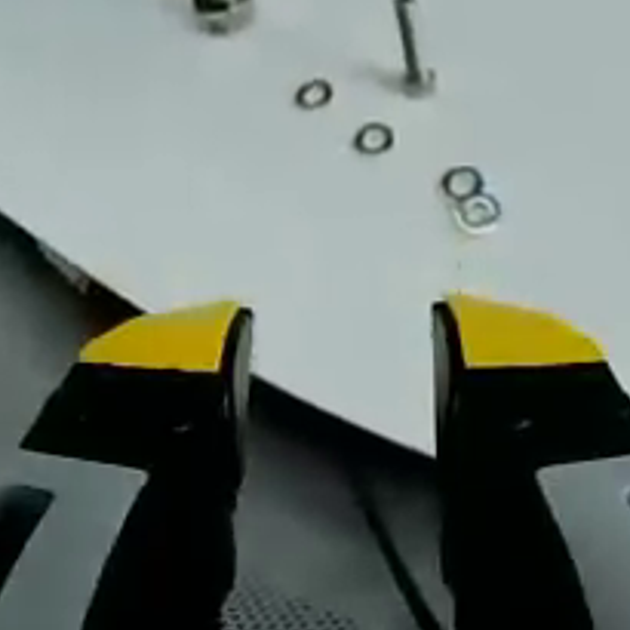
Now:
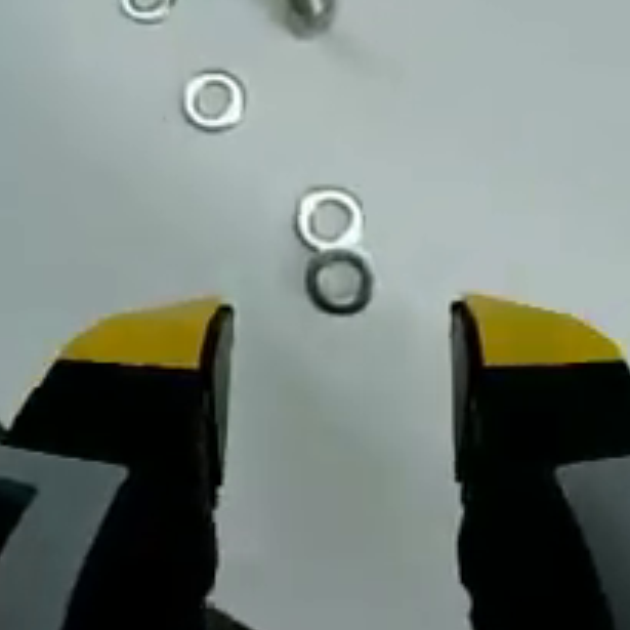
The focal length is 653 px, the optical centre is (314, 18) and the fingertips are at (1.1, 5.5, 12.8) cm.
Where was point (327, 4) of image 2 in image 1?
[431, 77]
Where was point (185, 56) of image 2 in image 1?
[348, 122]
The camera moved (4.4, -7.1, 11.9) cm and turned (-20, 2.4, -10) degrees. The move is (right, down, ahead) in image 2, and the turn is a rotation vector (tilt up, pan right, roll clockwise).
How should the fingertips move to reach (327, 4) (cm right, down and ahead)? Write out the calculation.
Match in image 1: (431, 77)
Lens distortion: small
Corrected for the turn = (431, 77) rotated by (20, -2.4, 10) degrees = (413, -136)
Shift in y = -136 − 4 = -140 px
Pixels from centre = -136 − 18 = -154 px
Depth = (focal length × move down − pixels from centre × move ahead) ÷ shift = (653 × (-7.1) − (-154) × 11.9) ÷ (-140) = (-4636.3 − (-1832.6)) ÷ (-140) = -2803.7 ÷ (-140) = 20.0 cm
Right of the camera = (x − centre x) × depth ÷ focal length = (327 − 314) × 20.0 ÷ 653 = 0.4 cm
Down from the camera = (y − centre y) × depth ÷ focal length = (4 − 18) × 20.0 ÷ 653 = -0.4 cm
From the fingertips = (right, down, depth) − fingertips = (0.4, -0.4, 20.0) − (1.1, 5.5, 12.8) = (-0.7, -5.9, 7.2) cm
Between the fingers? no
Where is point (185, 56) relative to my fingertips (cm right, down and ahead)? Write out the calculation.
Match in image 1: (348, 122)
Lens distortion: small
Corrected for the turn = (348, 122) rotated by (20, -2.4, 10) degrees = (322, -105)
Shift in y = -105 − 56 = -161 px
Pixels from centre = -105 − 18 = -123 px
Depth = (focal length × move down − pixels from centre × move ahead) ÷ shift = (653 × (-7.1) − (-123) × 11.9) ÷ (-161) = (-4636.3 − (-1463.7)) ÷ (-161) = -3172.6 ÷ (-161) = 19.7 cm
Right of the camera = (x − centre x) × depth ÷ focal length = (185 − 314) × 19.7 ÷ 653 = -3.9 cm
Down from the camera = (y − centre y) × depth ÷ focal length = (56 − 18) × 19.7 ÷ 653 = 1.1 cm
From the fingertips = (right, down, depth) − fingertips = (-3.9, 1.1, 19.7) − (1.1, 5.5, 12.8) = (-5.0, -4.4, 6.9) cm
Between the fingers? no
